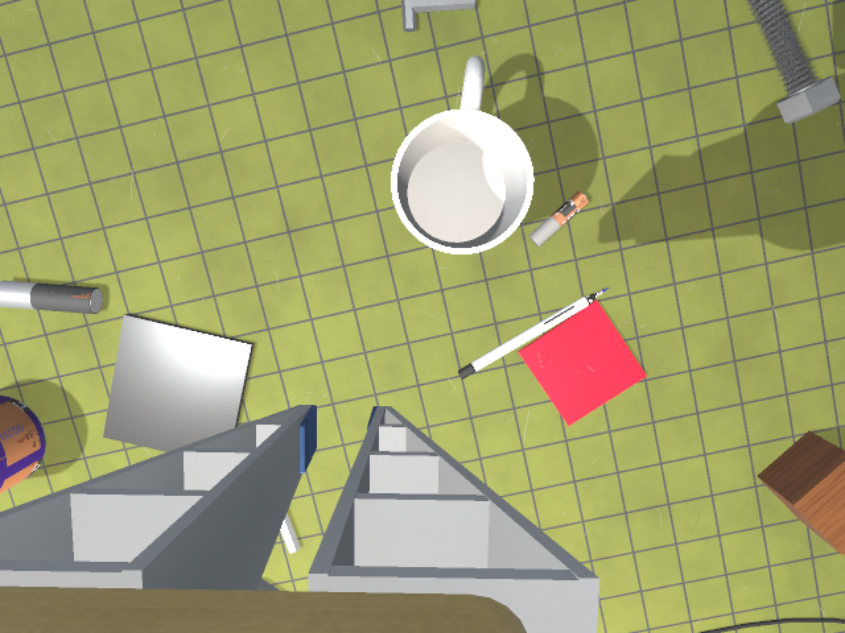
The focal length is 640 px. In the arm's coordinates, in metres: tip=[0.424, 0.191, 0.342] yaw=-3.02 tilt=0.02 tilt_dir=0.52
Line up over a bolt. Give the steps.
Bolt: at (792, 65)
Where the gripper would land: (402, 301)
Gap right in the image ≈ 0.240 m
Gap up in the image ≈ 0.154 m
Image right, in the arm's axes = (cos(yaw), sin(yaw)) = (cos(-3.02), sin(-3.02)) = (-0.993, -0.121)
Image up, in the arm's axes = (-sin(yaw), cos(yaw)) = (0.121, -0.993)
Move = gap right * image right + gap up * image up = 0.240 * (-0.993, -0.121) + 0.154 * (0.121, -0.993) = (-0.220, -0.182) m
Goal = tip + move = (0.424, 0.191) + (-0.220, -0.182) = (0.204, 0.009) m
Length of the move = sqrt((-0.220)^2 + (-0.182)^2) = 0.286 m
Lined up to begin with (within 0.02 m)? 0.286 >= 0.02, so no
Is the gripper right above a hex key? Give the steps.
Hex key: at (429, 7)
Where the gripper would land: (402, 301)
Gap right in the image ≈ 0.016 m
Gap up in the image ≈ 0.190 m
Image right, in the arm's axes = (cos(yaw), sin(yaw)) = (cos(-3.02), sin(-3.02)) = (-0.993, -0.121)
Image up, in the arm's axes = (-sin(yaw), cos(yaw)) = (0.121, -0.993)
Move = gap right * image right + gap up * image up = 0.016 * (-0.993, -0.121) + 0.190 * (0.121, -0.993) = (0.007, -0.191) m
Goal = tip + move = (0.424, 0.191) + (0.007, -0.191) = (0.431, 0.000) m
Length of the move = sqrt(0.007^2 + (-0.191)^2) = 0.191 m
Lined up (within 0.02 m)? 0.191 >= 0.02, so no
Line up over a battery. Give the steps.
Battery: at (559, 218)
Where the gripper would land: (402, 301)
Gap right in the image ≈ 0.103 m
Gap up in the image ≈ 0.059 m
Image right, in the arm's axes = (cos(yaw), sin(yaw)) = (cos(-3.02), sin(-3.02)) = (-0.993, -0.121)
Image up, in the arm's axes = (-sin(yaw), cos(yaw)) = (0.121, -0.993)
Move = gap right * image right + gap up * image up = 0.103 * (-0.993, -0.121) + 0.059 * (0.121, -0.993) = (-0.095, -0.071) m
Goal = tip + move = (0.424, 0.191) + (-0.095, -0.071) = (0.329, 0.120) m
Length of the move = sqrt((-0.095)^2 + (-0.071)^2) = 0.119 m
Lined up to begin with (within 0.02 m)? 0.119 >= 0.02, so no
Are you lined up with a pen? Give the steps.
Pen: at (528, 334)
Where the gripper would land: (402, 301)
Gap right in the image ≈ 0.086 m
Gap up in the image ≈ -0.020 m
Image right, in the arm's axes = (cos(yaw), sin(yaw)) = (cos(-3.02), sin(-3.02)) = (-0.993, -0.121)
Image up, in the arm's axes = (-sin(yaw), cos(yaw)) = (0.121, -0.993)
Move = gap right * image right + gap up * image up = 0.086 * (-0.993, -0.121) + (-0.020) * (0.121, -0.993) = (-0.088, 0.009) m
Goal = tip + move = (0.424, 0.191) + (-0.088, 0.009) = (0.336, 0.200) m
Length of the move = sqrt((-0.088)^2 + 0.009^2) = 0.088 m
Lined up (within 0.02 m)? 0.088 >= 0.02, so no
